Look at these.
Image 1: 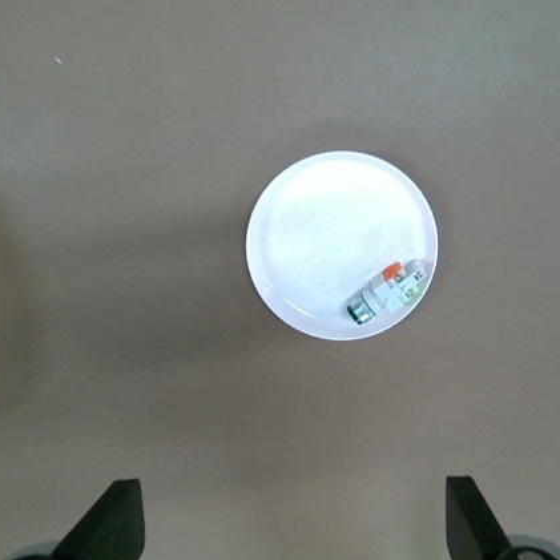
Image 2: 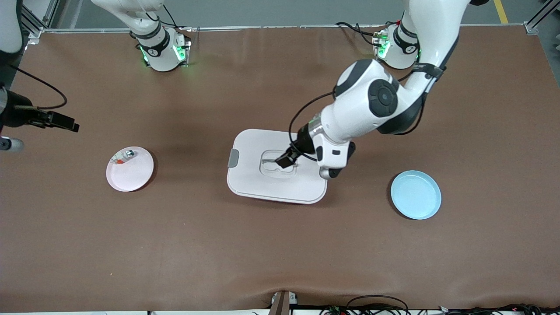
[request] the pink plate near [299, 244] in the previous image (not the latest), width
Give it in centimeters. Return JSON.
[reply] {"answer_cm": 19}
